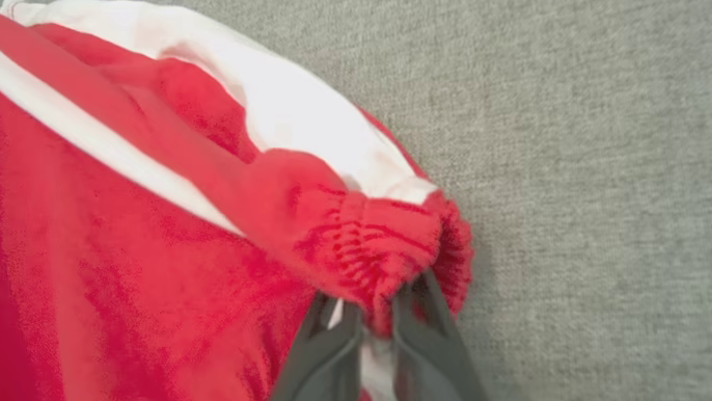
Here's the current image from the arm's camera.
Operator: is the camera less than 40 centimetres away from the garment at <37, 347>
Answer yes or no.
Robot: yes
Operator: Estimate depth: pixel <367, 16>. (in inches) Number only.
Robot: 6.4
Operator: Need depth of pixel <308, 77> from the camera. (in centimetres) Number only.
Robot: 14.4
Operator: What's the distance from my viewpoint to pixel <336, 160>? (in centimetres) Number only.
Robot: 12.4
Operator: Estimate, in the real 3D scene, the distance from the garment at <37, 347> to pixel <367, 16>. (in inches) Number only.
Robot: 6.1
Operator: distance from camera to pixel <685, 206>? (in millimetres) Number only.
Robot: 102
